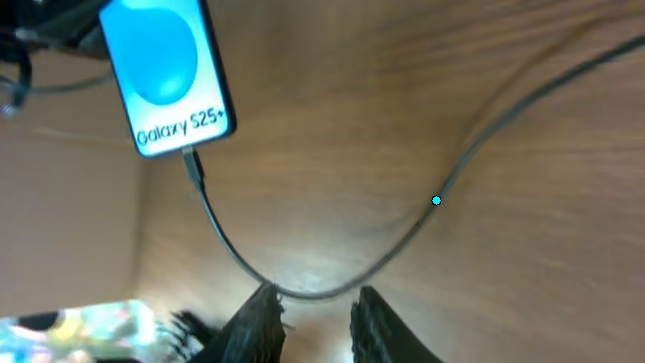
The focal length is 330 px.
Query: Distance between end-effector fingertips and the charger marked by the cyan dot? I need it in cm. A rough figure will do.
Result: 17
